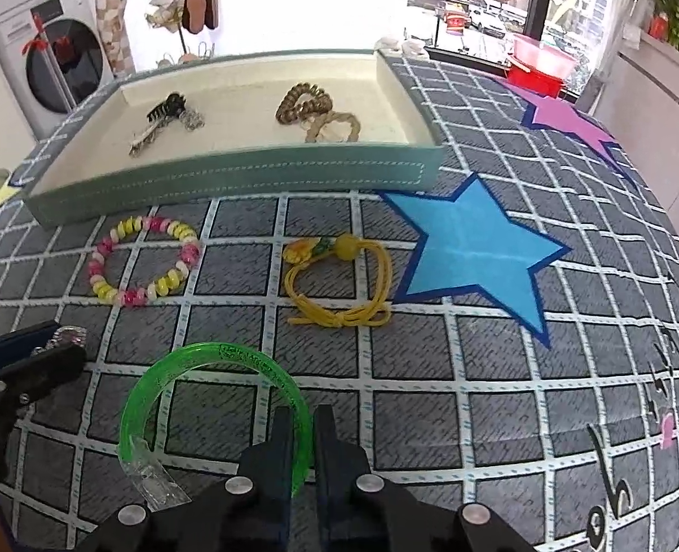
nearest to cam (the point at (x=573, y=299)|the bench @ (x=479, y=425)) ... the bench @ (x=479, y=425)
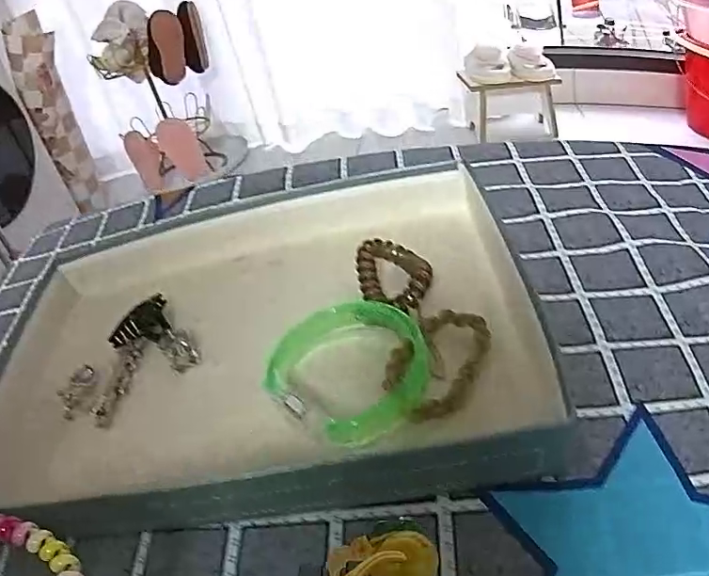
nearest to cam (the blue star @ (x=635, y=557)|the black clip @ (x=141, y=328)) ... the blue star
